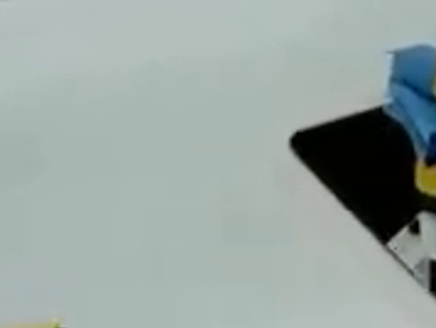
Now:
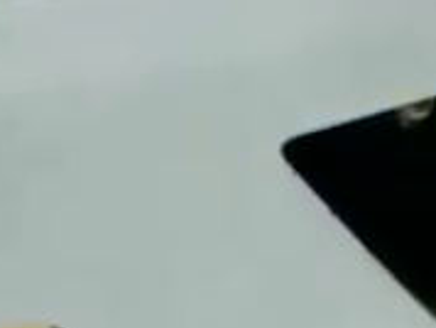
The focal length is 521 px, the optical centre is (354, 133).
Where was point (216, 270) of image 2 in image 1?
[220, 264]
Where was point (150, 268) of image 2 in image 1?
[153, 263]
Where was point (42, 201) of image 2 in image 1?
[45, 198]
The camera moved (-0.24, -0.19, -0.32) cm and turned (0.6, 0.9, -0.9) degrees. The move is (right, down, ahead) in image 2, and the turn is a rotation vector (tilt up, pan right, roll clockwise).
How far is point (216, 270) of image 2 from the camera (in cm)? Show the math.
Match in image 1: (220, 264)
Lens distortion: too large to triangulate
Depth ~ 23.4 cm
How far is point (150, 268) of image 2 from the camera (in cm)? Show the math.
Match in image 1: (153, 263)
Lens distortion: too large to triangulate
Depth ~ 22.8 cm
